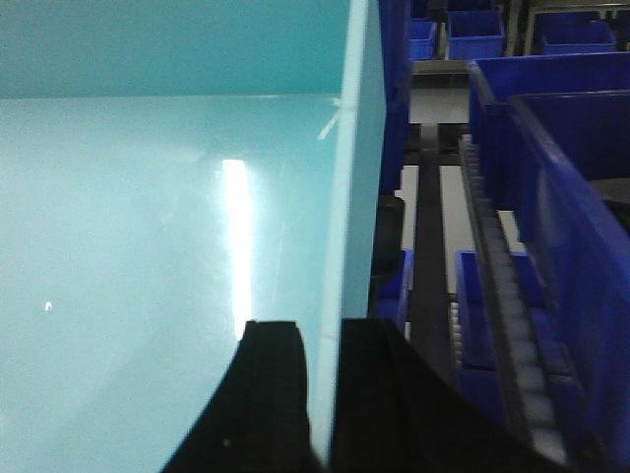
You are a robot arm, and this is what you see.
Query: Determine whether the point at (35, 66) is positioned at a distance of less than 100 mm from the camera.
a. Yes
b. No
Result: b. No
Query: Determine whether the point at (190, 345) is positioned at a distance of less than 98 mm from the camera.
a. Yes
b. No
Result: b. No
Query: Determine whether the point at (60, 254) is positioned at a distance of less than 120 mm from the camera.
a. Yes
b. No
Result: b. No
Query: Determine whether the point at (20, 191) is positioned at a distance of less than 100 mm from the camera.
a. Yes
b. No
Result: b. No
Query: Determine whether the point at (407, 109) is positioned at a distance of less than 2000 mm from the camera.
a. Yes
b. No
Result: a. Yes
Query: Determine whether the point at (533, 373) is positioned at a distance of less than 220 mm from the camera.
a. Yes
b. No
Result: b. No
